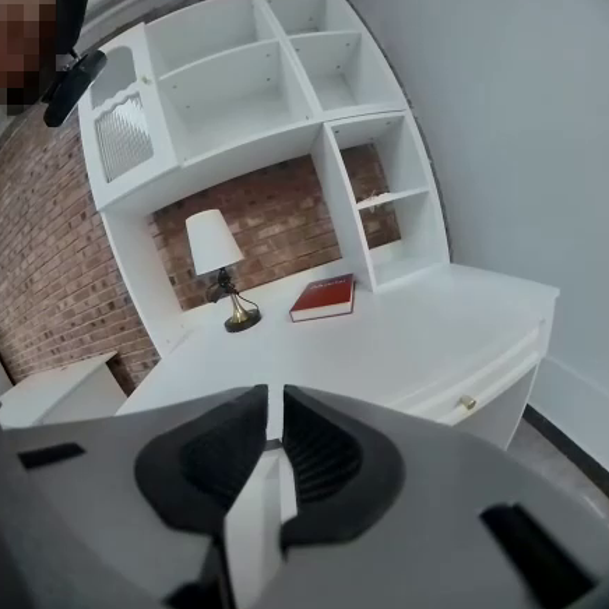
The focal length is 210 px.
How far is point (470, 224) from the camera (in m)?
0.746
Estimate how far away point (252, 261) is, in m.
0.882
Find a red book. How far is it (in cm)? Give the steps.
Position in the image: (323, 298)
Edges: (295, 302), (353, 293)
Span in pixels = sqrt((353 - 295)**2 + (302 - 293)**2) = 59 px
Physical span ~ 17.5 cm
Depth = focal length * physical span / span in pixels = 210 * 17.5 / 59 = 62.3 cm
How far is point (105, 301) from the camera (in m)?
0.908
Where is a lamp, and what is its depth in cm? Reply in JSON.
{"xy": [215, 263], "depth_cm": 59.2}
